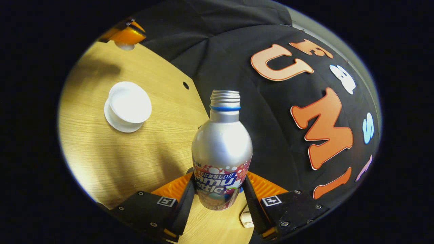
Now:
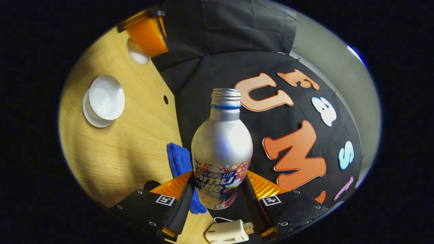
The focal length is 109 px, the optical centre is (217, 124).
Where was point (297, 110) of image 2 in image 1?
[318, 77]
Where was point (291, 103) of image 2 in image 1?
[311, 71]
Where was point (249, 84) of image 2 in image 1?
[264, 56]
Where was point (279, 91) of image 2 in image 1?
[296, 60]
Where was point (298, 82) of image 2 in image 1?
[312, 51]
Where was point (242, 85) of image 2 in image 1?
[258, 57]
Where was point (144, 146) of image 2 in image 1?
[178, 134]
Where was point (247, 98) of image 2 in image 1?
[266, 69]
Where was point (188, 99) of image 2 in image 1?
[207, 80]
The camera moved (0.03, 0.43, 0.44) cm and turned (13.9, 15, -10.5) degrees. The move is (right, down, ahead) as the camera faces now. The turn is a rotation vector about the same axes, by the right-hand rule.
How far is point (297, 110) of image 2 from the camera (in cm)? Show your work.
Same point in image 1: (318, 77)
Lens distortion: too large to triangulate
Depth ≈ 47.5 cm
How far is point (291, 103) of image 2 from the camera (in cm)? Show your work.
Same point in image 1: (311, 71)
Lens distortion: too large to triangulate
Depth ≈ 49.5 cm
